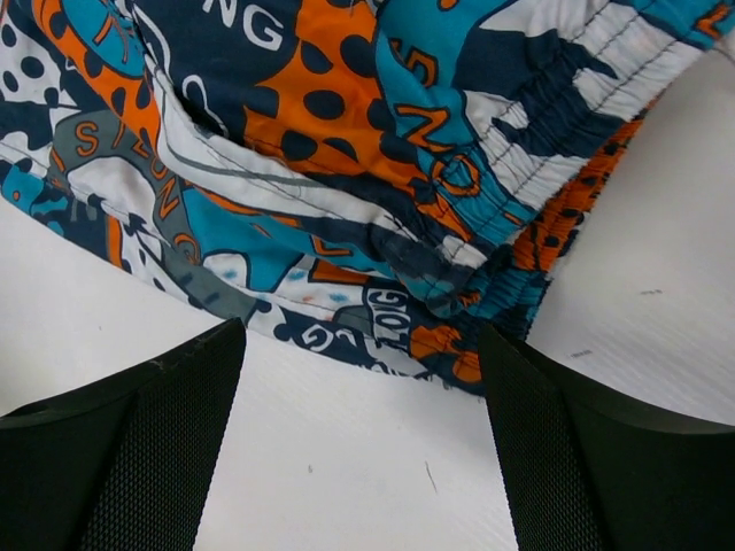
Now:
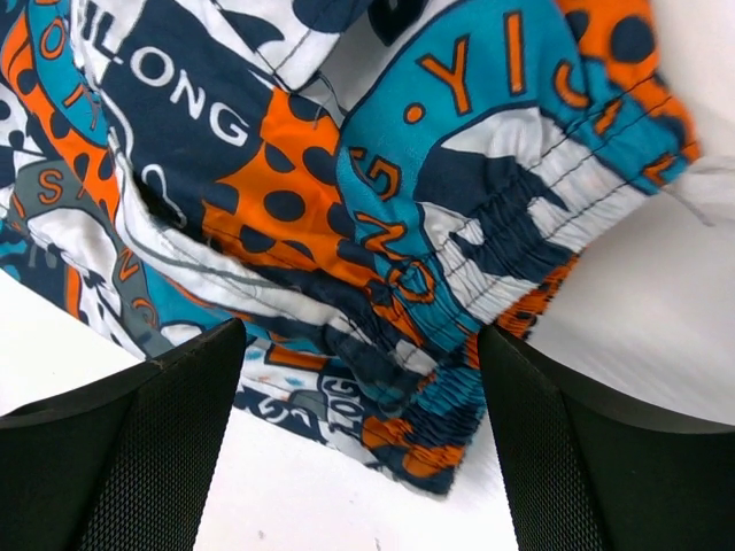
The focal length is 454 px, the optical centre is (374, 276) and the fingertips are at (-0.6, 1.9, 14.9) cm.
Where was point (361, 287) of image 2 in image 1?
[405, 188]
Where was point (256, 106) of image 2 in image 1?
[290, 1]
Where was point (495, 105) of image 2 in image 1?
out of view
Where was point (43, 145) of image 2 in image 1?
[77, 96]
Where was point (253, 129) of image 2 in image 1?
[287, 28]
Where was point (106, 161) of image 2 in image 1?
[142, 89]
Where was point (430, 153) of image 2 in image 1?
[467, 37]
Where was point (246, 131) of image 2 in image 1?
[280, 33]
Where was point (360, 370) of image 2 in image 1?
[407, 266]
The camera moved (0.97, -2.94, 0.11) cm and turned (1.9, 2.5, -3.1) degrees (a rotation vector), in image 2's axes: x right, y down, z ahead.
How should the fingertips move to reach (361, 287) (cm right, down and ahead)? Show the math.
Same point in image 1: (405, 188)
Lens distortion: small
With the camera's turn undone = (405, 188) rotated by (-1.9, -2.5, 3.1) degrees = (389, 205)
Shift in y = 205 − 287 = -82 px
Pixels from centre = 205 − 276 = -71 px
Depth = (focal length × move down − pixels from centre × move ahead) / shift = (454 × (-2.94) − (-71) × 0.11) / (-82) = (-1334.76 − (-7.81)) / (-82) = -1326.95 / (-82) = 16.2 cm
Right of the camera = (x − centre x) × depth / focal length = (361 − 374) × 16.2 / 454 = -0.5 cm
Down from the camera = (y − centre y) × depth / focal length = (287 − 276) × 16.2 / 454 = 0.4 cm
From the fingertips = (right, down, depth) − fingertips = (-0.5, 0.4, 16.2) − (-0.6, 1.9, 14.9) = (0.1, -1.5, 1.3) cm
Between the fingers? no
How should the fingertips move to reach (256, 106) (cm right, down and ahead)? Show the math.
Same point in image 1: (290, 1)
Lens distortion: small
With the camera's turn undone = (290, 1) rotated by (-1.9, -2.5, 3.1) degrees = (286, 14)
Shift in y = 14 − 106 = -92 px
Pixels from centre = 14 − 276 = -262 px
Depth = (focal length × move down − pixels from centre × move ahead) / shift = (454 × (-2.94) − (-262) × 0.11) / (-92) = (-1334.76 − (-28.82)) / (-92) = -1305.94 / (-92) = 14.2 cm
Right of the camera = (x − centre x) × depth / focal length = (256 − 374) × 14.2 / 454 = -3.7 cm
Down from the camera = (y − centre y) × depth / focal length = (106 − 276) × 14.2 / 454 = -5.3 cm
From the fingertips = (right, down, depth) − fingertips = (-3.7, -5.3, 14.2) − (-0.6, 1.9, 14.9) = (-3.1, -7.2, -0.7) cm
Between the fingers? no
